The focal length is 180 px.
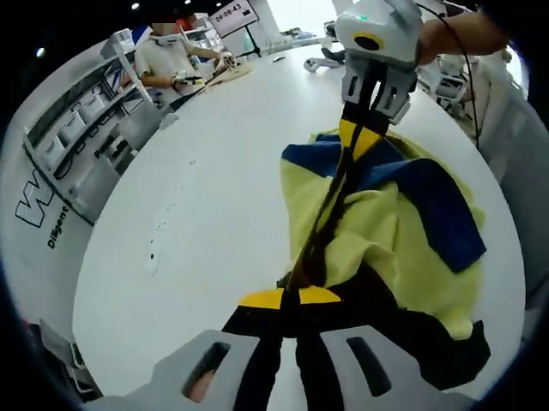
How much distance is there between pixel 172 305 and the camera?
7.21 inches

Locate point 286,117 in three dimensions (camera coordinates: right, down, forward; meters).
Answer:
(0.015, -0.184, 0.352)

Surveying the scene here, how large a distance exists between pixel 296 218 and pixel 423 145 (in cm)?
23.1

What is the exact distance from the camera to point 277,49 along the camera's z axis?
2159 millimetres

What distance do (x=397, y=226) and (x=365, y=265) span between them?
0.223 feet

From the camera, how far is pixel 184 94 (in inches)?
38.00

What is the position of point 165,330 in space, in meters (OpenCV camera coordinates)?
(-0.149, 0.165, 0.162)

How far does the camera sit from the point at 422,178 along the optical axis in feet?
0.47

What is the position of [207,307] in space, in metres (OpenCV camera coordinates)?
(-0.081, 0.117, 0.171)

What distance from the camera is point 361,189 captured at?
0.17 metres

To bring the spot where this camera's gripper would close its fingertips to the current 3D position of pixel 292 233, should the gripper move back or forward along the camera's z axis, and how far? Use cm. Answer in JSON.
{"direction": "forward", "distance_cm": 6.1}

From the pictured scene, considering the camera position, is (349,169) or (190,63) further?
(190,63)

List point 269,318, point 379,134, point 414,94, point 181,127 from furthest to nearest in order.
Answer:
point 181,127, point 414,94, point 379,134, point 269,318

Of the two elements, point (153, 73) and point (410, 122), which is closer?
point (410, 122)

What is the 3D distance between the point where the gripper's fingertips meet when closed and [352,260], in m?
0.06

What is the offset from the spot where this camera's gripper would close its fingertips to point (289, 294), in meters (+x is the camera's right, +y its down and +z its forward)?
(0.009, 0.001, -0.029)

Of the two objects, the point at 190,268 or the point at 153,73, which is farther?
the point at 153,73

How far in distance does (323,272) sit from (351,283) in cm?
2.6

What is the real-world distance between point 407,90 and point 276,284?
0.23 metres

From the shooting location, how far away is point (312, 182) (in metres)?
0.21

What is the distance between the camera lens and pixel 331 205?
0.16 meters

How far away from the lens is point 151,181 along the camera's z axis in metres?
0.41

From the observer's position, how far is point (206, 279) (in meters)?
0.19

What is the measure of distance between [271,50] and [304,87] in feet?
9.14

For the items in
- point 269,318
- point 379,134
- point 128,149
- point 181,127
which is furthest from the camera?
point 128,149

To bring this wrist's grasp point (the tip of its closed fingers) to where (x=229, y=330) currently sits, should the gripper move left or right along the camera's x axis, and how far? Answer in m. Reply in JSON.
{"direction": "left", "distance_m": 0.018}

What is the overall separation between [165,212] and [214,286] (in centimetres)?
19.5
